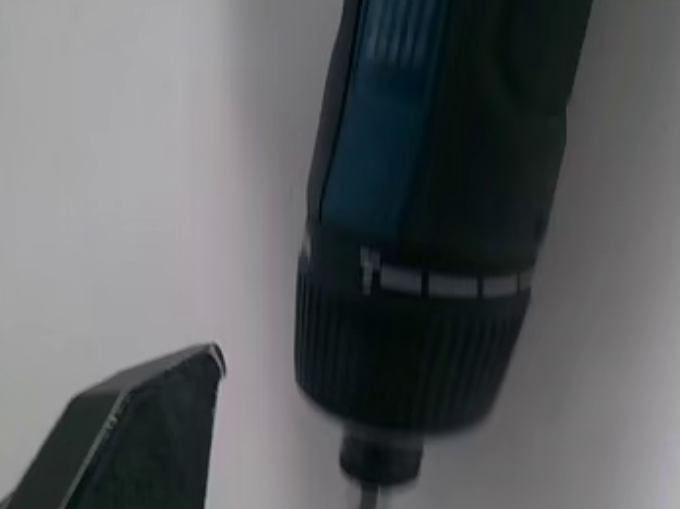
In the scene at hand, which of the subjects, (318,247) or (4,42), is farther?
(4,42)

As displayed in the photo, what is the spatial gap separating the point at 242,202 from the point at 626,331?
8.3 centimetres

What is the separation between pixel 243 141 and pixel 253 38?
2.1cm

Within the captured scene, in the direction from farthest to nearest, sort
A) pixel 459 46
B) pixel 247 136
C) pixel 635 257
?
pixel 247 136 > pixel 635 257 > pixel 459 46

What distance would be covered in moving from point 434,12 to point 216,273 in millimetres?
89

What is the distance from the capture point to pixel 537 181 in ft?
0.368

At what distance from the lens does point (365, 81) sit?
0.109 metres

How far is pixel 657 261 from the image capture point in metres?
0.133

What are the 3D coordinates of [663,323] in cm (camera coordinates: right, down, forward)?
(5.9, 1.3, 13.4)

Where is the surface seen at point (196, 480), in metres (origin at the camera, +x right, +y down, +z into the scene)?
(-0.018, 0.029, 0.099)

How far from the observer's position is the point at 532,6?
4.05 inches

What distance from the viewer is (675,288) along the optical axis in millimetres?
132

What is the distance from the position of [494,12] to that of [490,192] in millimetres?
25

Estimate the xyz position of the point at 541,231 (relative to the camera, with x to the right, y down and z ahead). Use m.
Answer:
(0.031, -0.003, 0.116)

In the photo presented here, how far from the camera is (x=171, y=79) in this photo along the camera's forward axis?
168mm

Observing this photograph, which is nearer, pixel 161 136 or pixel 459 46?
pixel 459 46

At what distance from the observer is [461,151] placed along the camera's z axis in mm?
108

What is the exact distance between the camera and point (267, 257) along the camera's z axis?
0.167 meters

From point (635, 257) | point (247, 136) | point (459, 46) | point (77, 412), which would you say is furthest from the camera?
point (247, 136)

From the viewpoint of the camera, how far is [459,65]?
0.341 ft

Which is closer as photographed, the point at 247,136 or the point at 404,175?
the point at 404,175
